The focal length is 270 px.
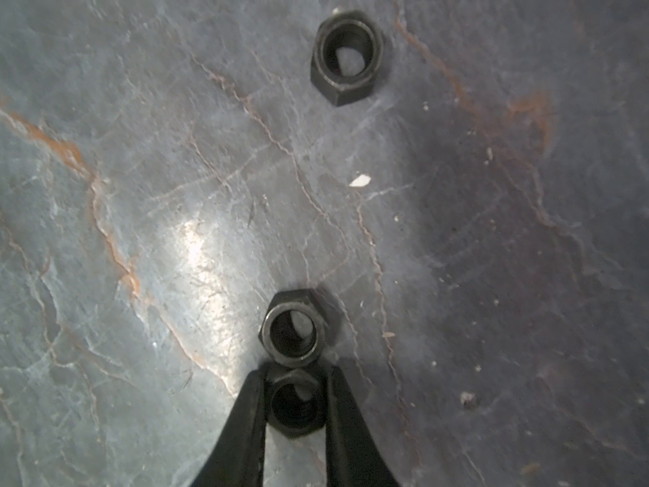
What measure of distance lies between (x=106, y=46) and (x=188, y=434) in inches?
5.39

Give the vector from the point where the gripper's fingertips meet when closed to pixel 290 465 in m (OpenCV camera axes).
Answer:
(-0.001, 0.030, 0.008)

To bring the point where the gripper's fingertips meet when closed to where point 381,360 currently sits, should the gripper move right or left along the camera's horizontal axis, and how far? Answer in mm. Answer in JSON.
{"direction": "right", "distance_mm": 31}

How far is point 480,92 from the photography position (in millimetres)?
94

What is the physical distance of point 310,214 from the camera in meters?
0.095

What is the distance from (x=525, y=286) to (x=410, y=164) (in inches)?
2.13

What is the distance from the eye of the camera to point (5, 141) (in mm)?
89

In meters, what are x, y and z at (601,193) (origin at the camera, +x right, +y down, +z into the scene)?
(0.089, -0.015, 0.098)

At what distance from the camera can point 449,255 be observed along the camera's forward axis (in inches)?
3.87

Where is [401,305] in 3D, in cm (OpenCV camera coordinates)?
(2.6, 2.0, 9.9)

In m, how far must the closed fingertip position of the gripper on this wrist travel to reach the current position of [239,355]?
0.022

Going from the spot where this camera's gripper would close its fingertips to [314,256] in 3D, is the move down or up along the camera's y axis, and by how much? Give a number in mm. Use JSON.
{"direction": "up", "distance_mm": 43}

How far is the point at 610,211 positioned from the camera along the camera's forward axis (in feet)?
0.324

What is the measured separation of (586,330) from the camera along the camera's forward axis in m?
0.102

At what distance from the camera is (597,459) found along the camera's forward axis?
0.348ft

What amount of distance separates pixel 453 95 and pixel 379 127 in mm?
25

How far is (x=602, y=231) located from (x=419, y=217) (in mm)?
58

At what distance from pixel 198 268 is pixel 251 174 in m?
0.037

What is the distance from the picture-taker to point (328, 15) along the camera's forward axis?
0.090 m

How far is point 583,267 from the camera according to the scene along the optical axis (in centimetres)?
10.0

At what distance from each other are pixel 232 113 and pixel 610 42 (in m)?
0.123

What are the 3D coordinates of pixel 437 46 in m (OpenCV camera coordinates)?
(0.037, -0.061, 0.092)
